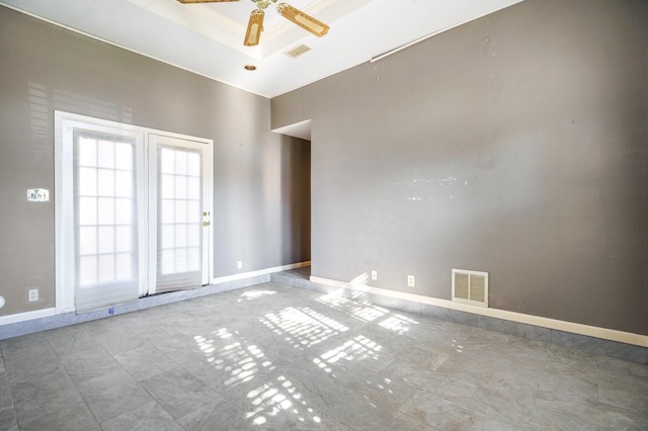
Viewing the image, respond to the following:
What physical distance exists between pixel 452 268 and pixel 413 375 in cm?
144

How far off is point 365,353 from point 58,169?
3652mm

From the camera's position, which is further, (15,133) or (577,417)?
(15,133)

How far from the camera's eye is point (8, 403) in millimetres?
1809

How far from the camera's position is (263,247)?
5.12 m

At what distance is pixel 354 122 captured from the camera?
13.3 ft

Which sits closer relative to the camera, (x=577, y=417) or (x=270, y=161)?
(x=577, y=417)

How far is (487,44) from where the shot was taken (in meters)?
2.94

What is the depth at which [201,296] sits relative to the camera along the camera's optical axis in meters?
4.18

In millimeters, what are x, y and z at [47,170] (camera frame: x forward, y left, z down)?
(3062, 2911, -474)

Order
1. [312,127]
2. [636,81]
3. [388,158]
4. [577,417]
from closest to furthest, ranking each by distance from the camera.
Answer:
[577,417], [636,81], [388,158], [312,127]

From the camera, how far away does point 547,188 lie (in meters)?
2.63

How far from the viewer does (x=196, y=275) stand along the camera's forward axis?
4.23 meters

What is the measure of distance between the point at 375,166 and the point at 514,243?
5.94 feet

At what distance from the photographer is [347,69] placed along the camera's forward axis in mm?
4094

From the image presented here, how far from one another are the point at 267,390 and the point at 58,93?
12.2 ft

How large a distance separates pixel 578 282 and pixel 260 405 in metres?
2.74

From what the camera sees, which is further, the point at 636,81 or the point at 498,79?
the point at 498,79

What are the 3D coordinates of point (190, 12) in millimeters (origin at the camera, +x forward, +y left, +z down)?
(3188, 1457, -2221)

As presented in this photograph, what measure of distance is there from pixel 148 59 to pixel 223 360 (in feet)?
12.5

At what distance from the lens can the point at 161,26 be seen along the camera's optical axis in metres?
3.18

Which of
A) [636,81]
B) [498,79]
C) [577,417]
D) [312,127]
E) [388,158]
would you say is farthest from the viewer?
[312,127]

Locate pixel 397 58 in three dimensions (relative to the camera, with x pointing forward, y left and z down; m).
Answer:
(3.61, -0.91, -1.95)
